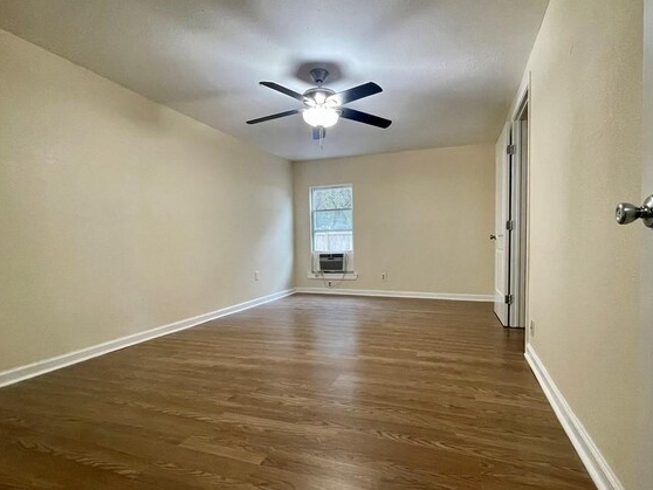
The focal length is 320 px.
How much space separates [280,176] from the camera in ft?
17.9

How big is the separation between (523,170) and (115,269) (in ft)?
12.7

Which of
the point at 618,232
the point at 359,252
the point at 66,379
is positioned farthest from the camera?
the point at 359,252

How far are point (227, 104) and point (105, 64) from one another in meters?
1.01

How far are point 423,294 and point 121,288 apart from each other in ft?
13.0

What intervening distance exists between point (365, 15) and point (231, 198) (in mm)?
2886

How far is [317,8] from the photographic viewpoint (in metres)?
1.95

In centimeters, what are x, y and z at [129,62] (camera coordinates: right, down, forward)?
(-151, -140, 261)

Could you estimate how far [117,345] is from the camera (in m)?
2.86

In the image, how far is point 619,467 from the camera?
36.2 inches

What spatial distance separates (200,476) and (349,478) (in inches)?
22.4

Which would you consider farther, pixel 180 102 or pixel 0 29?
pixel 180 102

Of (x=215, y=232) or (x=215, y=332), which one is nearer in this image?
(x=215, y=332)

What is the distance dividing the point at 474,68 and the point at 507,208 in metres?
1.38

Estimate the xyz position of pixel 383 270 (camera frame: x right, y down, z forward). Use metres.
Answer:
(0.96, 0.44, 5.23)

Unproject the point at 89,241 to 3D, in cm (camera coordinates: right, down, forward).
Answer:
(-191, -2, 270)

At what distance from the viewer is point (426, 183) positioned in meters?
4.95

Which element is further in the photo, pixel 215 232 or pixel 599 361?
pixel 215 232

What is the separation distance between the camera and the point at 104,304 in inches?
110

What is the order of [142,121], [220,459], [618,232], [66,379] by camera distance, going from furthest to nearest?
[142,121] > [66,379] > [220,459] > [618,232]

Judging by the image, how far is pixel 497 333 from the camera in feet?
9.64

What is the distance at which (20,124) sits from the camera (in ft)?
7.61

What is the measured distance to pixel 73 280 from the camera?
2.58 m
